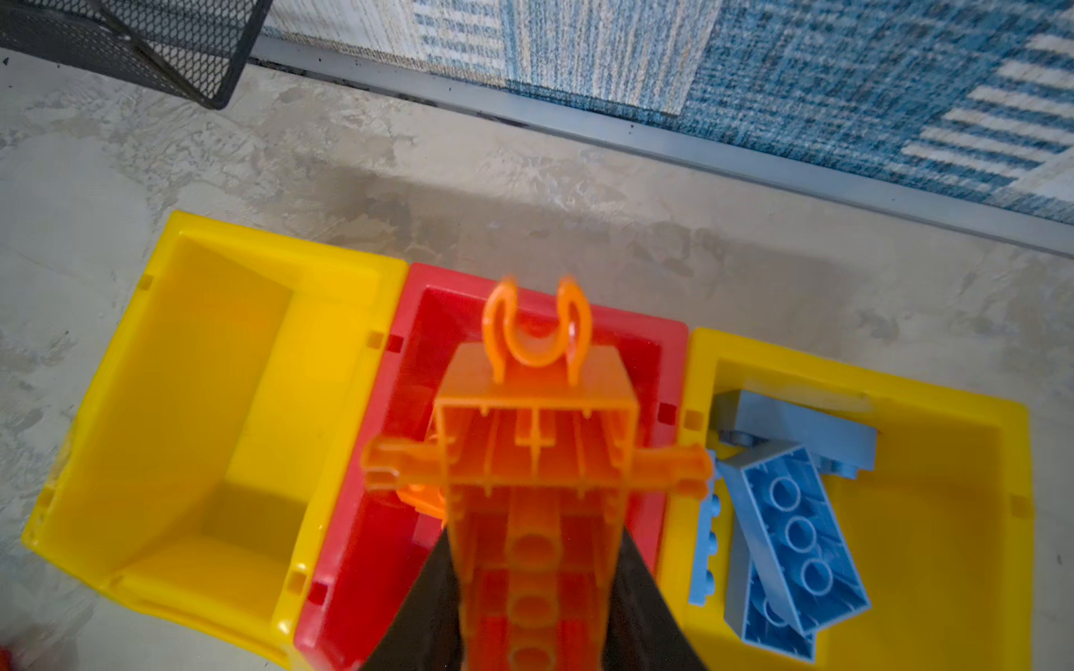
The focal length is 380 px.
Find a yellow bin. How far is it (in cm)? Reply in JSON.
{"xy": [188, 497], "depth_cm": 20.4}
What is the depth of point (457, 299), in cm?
16.4
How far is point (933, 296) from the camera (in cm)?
22.3
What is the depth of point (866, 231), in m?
0.234
